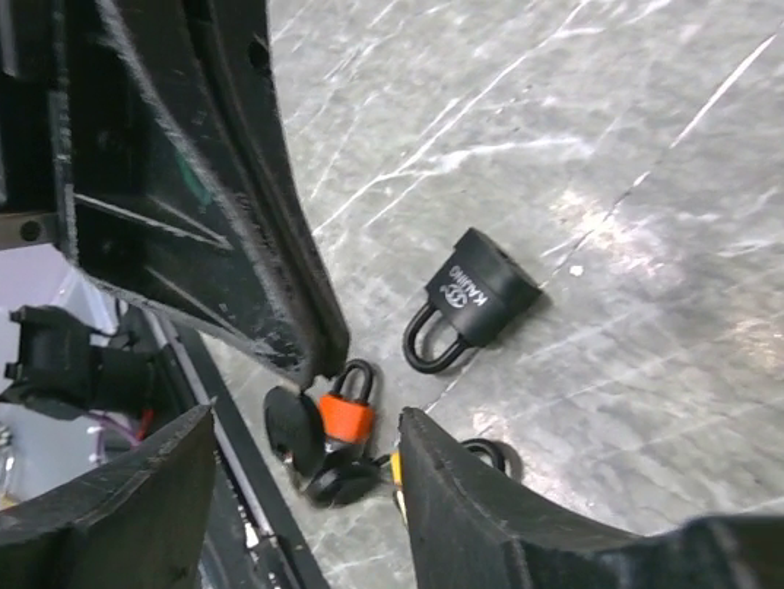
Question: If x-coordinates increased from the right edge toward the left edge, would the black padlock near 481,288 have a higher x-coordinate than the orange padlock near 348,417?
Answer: No

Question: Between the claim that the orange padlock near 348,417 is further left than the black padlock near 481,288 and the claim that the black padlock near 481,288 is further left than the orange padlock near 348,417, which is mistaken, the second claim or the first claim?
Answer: The second claim

